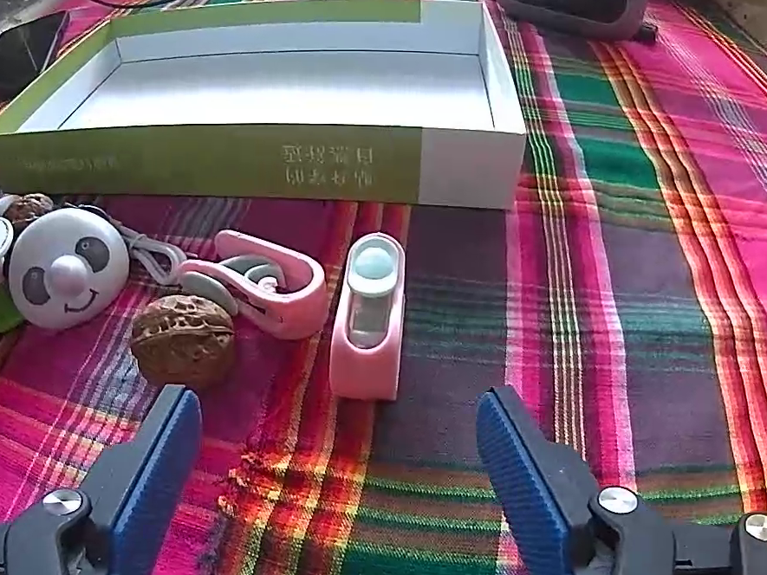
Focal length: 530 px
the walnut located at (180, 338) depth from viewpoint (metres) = 0.14
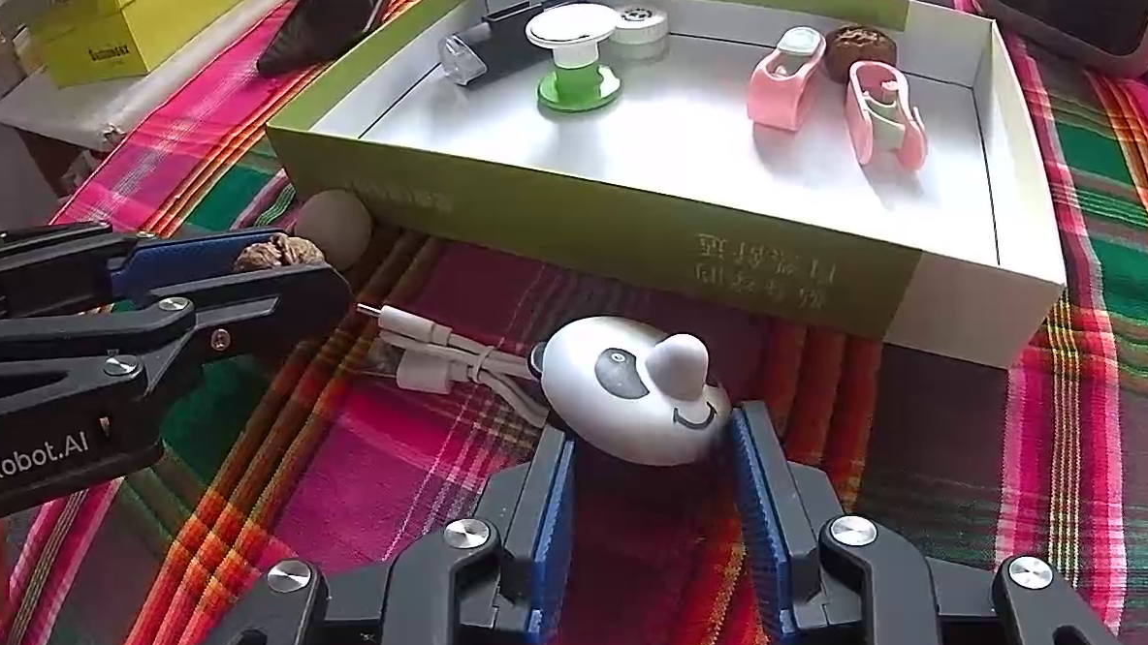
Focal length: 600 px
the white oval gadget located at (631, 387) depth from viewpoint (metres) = 0.11
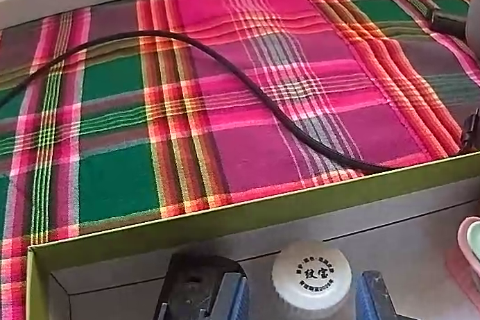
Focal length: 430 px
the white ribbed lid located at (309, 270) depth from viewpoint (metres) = 0.14
